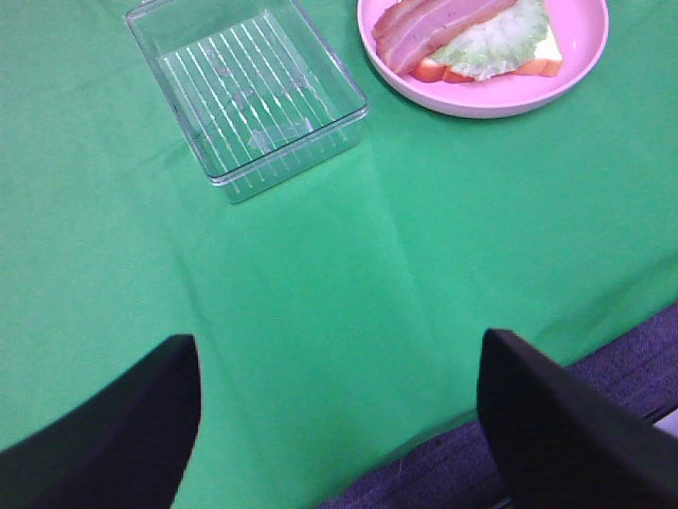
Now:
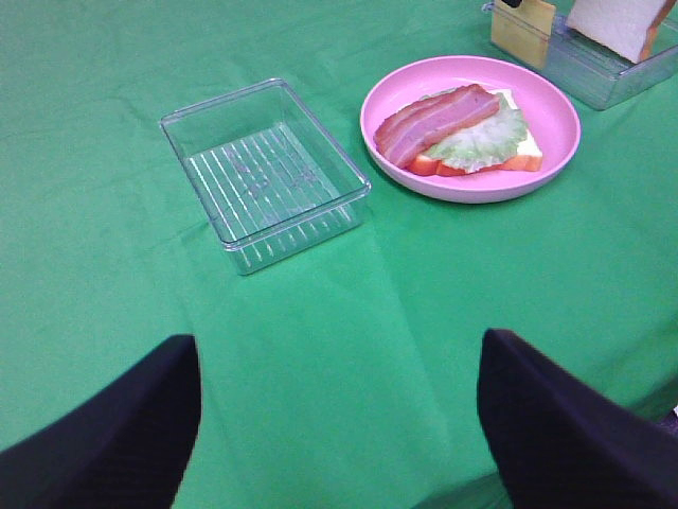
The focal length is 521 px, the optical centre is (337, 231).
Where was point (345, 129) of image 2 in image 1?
[340, 20]
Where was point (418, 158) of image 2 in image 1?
[423, 62]
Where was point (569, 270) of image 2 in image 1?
[577, 196]
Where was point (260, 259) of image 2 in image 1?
[250, 186]
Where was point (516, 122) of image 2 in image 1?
[536, 16]
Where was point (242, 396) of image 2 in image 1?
[240, 333]
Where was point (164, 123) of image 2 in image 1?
[131, 19]
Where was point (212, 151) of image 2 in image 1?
[188, 48]
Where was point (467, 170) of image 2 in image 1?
[477, 78]
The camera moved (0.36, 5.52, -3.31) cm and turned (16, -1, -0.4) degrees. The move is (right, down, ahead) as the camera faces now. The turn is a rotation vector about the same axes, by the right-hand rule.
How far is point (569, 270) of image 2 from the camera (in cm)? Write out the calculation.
Match in image 1: (577, 196)
Lens distortion: small
With the camera's turn undone = (577, 196) rotated by (-16, 1, 0.4) degrees = (593, 345)
Parallax in y = 345 - 270 = 75 px
Pixels from centre = 345 - 231 = 114 px
Depth = (focal length × move down - pixels from centre × move ahead) / parallax = (521 × 5.52 - 114 × (-3.31)) / 75 = (2875.92 - (-377.34)) / 75 = 3253.26 / 75 = 43.4 cm
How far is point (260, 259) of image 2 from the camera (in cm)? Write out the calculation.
Match in image 1: (250, 186)
Lens distortion: small
With the camera's turn undone = (250, 186) rotated by (-16, 1, 0.4) degrees = (258, 332)
Parallax in y = 332 - 259 = 73 px
Pixels from centre = 332 - 231 = 101 px
Depth = (focal length × move down - pixels from centre × move ahead) / parallax = (521 × 5.52 - 101 × (-3.31)) / 73 = (2875.92 - (-334.31)) / 73 = 3210.23 / 73 = 44.0 cm
